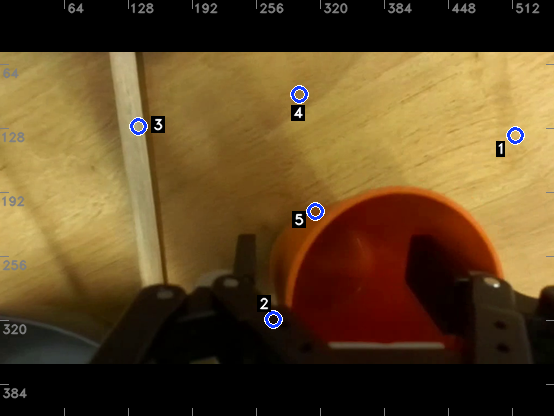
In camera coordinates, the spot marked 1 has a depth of 0.22 metres.
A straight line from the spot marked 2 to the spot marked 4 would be 0.14 metres long.
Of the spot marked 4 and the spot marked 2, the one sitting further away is the spot marked 4.
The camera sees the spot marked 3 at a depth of 0.19 metres.
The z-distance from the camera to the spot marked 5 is 0.21 metres.
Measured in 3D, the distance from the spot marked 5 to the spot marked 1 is 0.11 metres.
